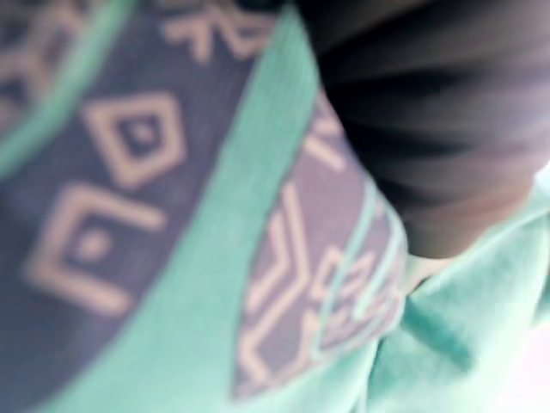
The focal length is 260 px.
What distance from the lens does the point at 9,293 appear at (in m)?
0.03

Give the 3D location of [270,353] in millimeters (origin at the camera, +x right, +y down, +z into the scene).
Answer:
(-3, 29, 55)

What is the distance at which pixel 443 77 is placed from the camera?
5.5 centimetres

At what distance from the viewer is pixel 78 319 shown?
0.03m

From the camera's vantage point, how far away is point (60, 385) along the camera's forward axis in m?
0.03

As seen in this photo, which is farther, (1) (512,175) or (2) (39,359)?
(1) (512,175)

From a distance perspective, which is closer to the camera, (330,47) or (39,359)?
(39,359)

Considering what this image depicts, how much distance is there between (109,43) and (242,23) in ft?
0.07

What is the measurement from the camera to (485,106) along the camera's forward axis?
2.25 inches

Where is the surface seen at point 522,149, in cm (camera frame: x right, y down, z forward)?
(6.1, -1.7, 6.6)

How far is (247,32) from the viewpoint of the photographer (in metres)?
0.04

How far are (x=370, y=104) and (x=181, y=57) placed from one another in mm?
43

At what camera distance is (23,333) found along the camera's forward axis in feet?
0.10

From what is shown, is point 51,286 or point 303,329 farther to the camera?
point 303,329

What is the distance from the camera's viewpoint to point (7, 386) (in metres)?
0.03

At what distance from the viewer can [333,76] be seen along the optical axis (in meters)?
0.06

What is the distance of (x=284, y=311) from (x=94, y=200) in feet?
0.12

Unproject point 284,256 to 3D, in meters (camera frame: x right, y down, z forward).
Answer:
(0.001, 0.008, 0.049)

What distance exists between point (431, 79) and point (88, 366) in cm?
7.8
